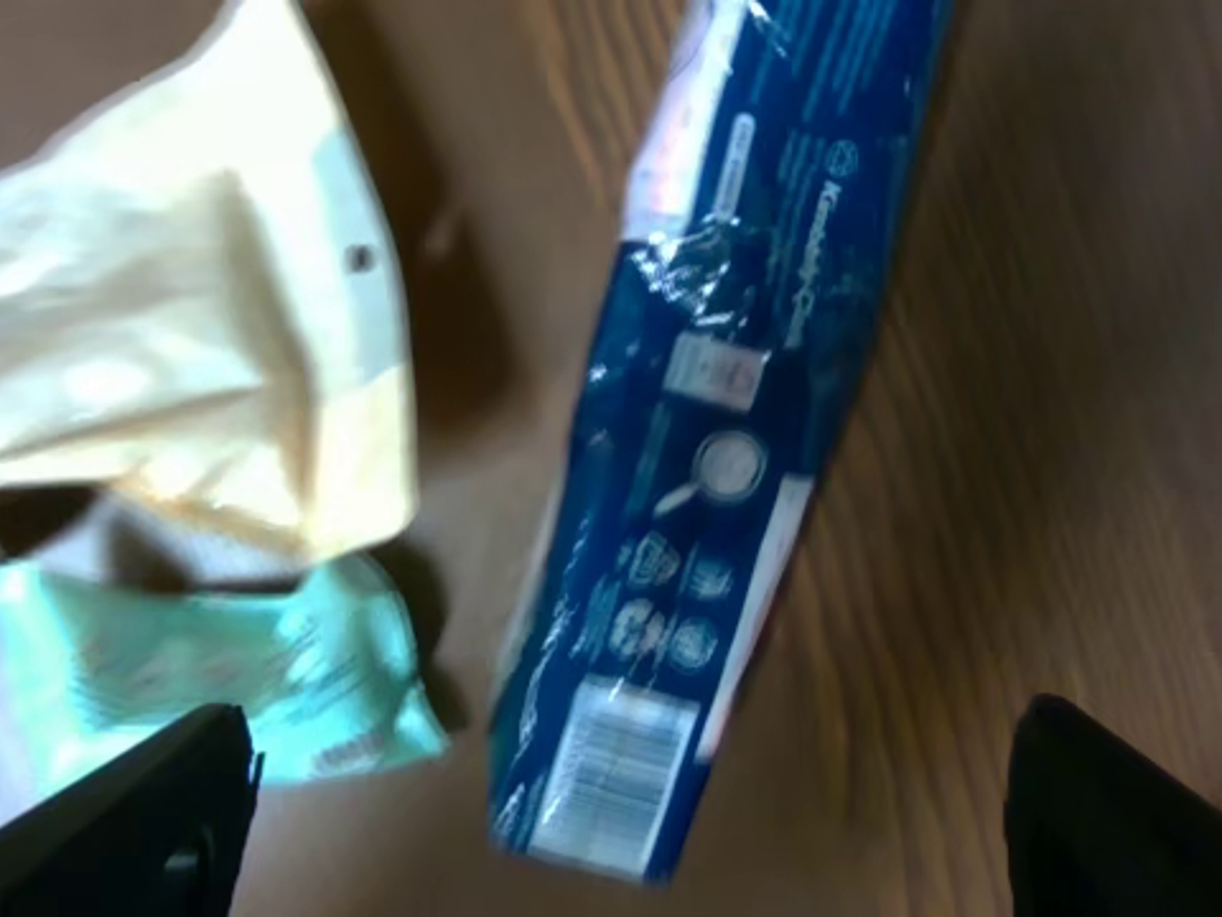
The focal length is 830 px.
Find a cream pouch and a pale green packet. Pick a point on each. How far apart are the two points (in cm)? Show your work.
Cream pouch: pixel (115, 327), depth ≈ 22.8 cm
Pale green packet: pixel (126, 658), depth ≈ 24.2 cm
Difference in the image plane ≈ 9.5 cm
Depth difference = 24.2 − 22.8 = 1.4 cm
Total distance = √(difference in the image plane² + depth difference²) = √(9.5² + 1.4²) = 9.6 cm
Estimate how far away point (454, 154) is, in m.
0.260
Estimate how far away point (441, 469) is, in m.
0.272
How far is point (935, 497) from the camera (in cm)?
28.0
